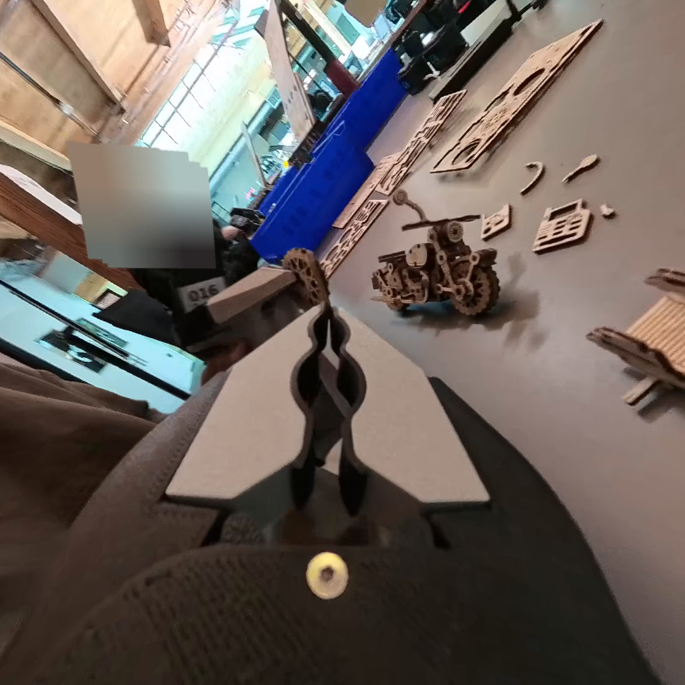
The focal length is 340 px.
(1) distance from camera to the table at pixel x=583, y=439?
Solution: Around 14 cm
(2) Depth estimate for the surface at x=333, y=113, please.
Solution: Around 360 cm
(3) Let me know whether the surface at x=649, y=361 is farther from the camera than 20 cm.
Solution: No
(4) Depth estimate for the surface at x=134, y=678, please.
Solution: Around 4 cm
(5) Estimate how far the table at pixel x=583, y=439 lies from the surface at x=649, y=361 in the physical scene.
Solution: Around 4 cm
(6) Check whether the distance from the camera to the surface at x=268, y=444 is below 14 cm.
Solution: Yes
